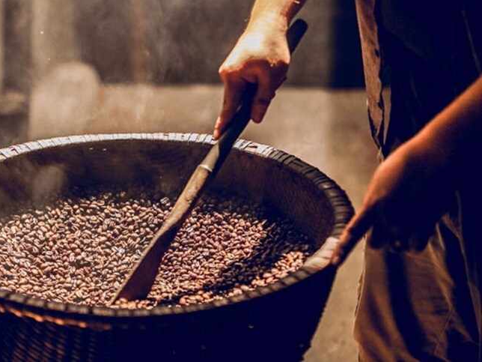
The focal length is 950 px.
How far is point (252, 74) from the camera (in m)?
1.432
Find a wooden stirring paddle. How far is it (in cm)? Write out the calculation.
Pixel: (194, 190)
Endpoints: (113, 303), (301, 22)
Apparent span = sqrt((301 - 113)^2 + (303 - 22)^2) = 338 px
True span ≈ 49.6 cm
Depth = focal length * true span / apparent span = 950 * 49.6 / 338 = 139.4 cm
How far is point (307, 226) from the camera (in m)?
1.485
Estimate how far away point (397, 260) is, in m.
1.564
